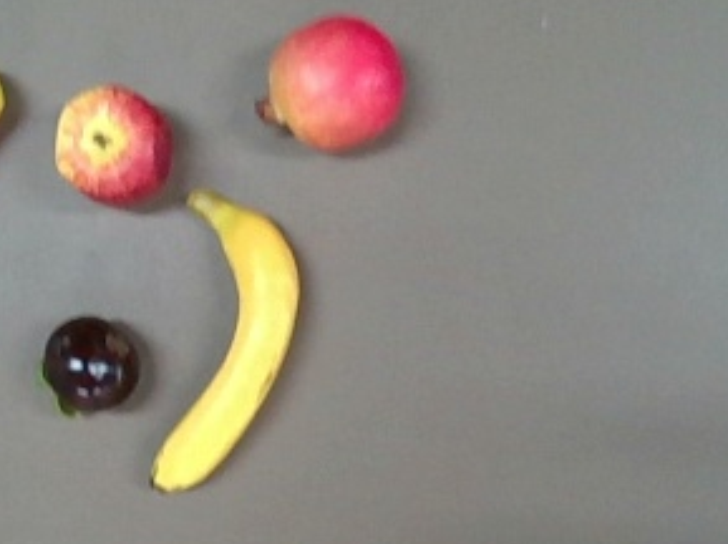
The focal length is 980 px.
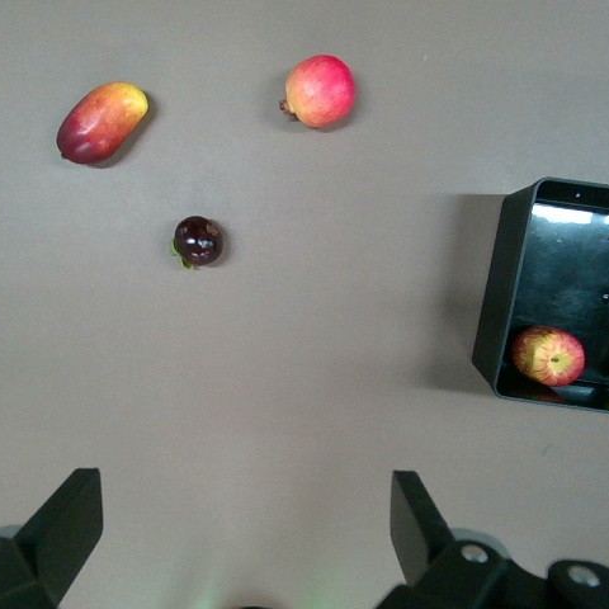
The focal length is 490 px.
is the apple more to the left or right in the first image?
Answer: left
